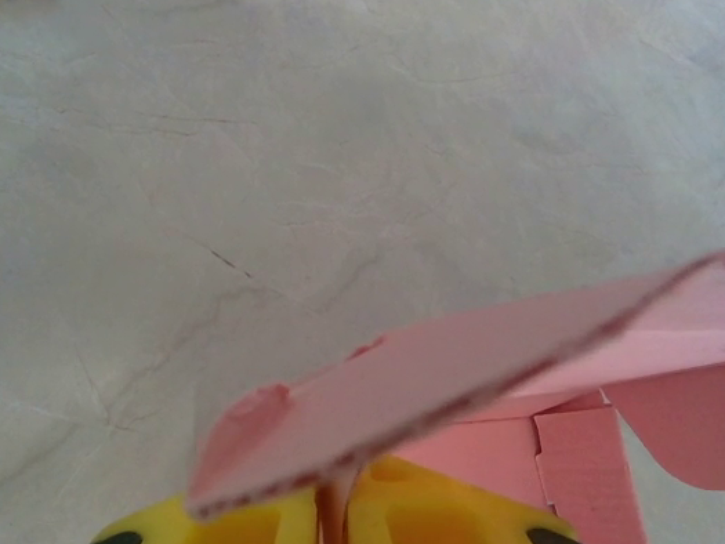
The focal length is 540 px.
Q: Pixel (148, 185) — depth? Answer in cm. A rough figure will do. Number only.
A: 19
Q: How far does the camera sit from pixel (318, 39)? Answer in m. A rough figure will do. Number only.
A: 0.25
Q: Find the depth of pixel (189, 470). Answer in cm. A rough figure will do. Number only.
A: 18
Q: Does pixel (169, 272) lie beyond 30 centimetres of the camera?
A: No.
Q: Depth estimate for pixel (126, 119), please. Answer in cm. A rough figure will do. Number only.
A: 20
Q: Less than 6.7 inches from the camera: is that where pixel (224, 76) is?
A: No.
